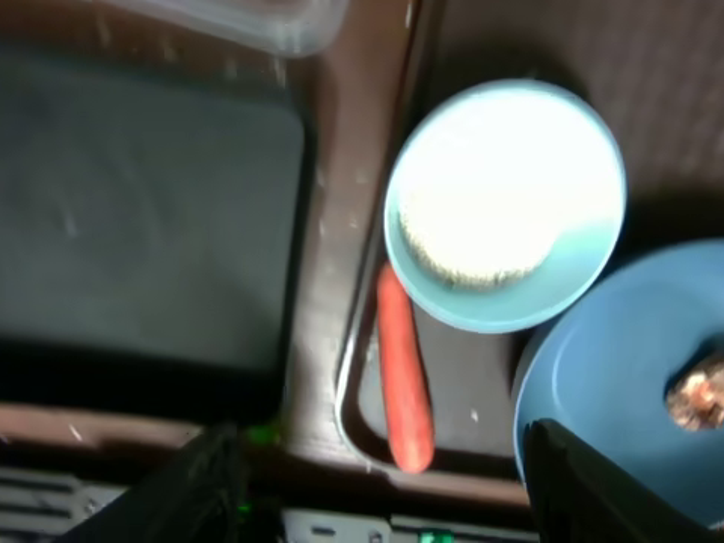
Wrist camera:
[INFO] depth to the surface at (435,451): 13.2 in
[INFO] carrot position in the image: (406,370)
